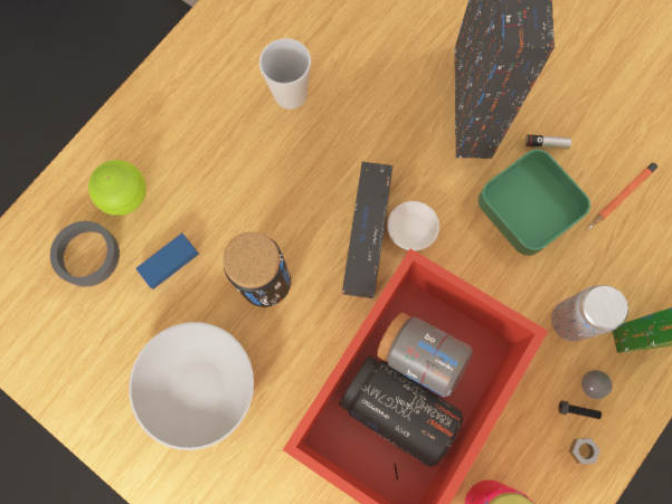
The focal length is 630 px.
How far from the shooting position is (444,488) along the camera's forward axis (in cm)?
75.6

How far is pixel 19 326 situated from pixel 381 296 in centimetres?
54.5

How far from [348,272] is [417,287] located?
0.109 metres

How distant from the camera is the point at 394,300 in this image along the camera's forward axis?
36.33 inches

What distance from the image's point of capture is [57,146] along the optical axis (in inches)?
77.11

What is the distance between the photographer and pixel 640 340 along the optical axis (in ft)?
2.716

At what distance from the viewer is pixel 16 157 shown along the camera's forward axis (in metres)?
1.953

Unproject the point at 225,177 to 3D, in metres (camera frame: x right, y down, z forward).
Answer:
(-0.172, -0.116, 0.979)

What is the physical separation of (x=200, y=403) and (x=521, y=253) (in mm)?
515

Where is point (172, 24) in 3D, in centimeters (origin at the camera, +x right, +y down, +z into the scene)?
(-53.3, -74.4, 205.9)

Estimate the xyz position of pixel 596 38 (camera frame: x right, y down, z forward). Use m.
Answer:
(0.417, -0.341, 1.025)

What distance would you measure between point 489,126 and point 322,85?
28.8 cm

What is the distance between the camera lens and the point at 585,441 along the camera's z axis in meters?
0.856

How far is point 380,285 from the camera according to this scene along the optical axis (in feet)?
3.056

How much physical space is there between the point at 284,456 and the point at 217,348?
179mm

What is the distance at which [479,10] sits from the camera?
2.707 feet

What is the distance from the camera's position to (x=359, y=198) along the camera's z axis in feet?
3.030

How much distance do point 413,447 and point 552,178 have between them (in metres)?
0.457
